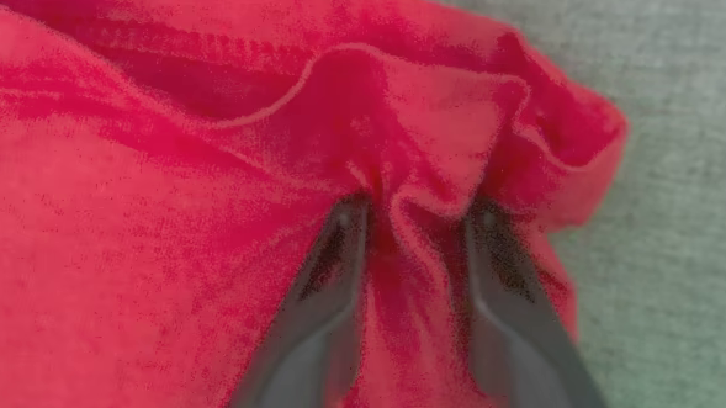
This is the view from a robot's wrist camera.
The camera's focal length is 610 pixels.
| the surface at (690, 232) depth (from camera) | 96 millimeters |
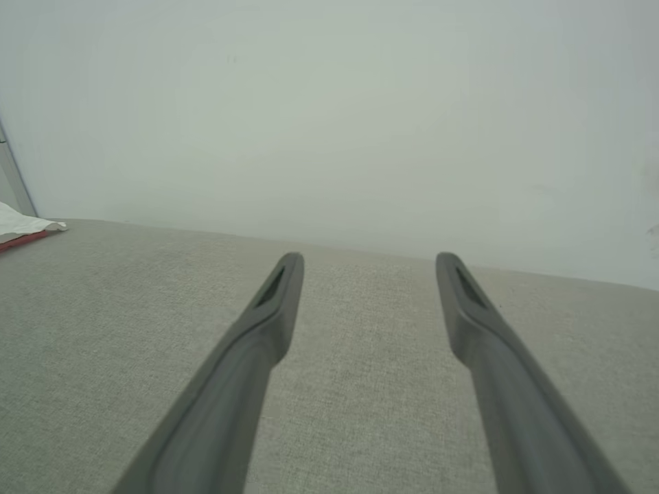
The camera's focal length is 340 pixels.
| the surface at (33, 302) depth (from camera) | 361 millimeters |
